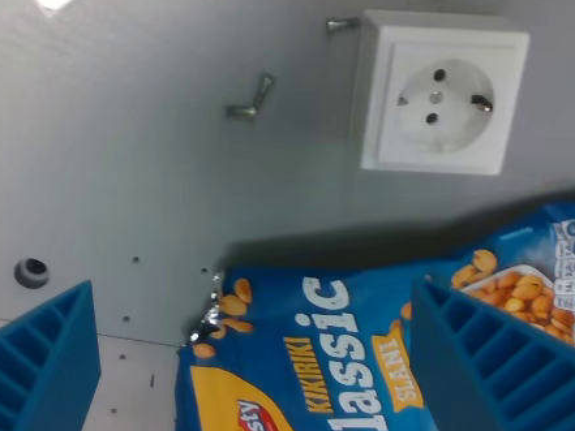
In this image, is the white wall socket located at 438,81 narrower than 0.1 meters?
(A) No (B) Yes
(B)
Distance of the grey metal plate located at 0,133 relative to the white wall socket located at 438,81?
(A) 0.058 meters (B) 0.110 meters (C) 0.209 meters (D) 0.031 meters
(C)
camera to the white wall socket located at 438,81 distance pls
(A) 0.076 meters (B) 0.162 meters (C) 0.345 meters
(C)
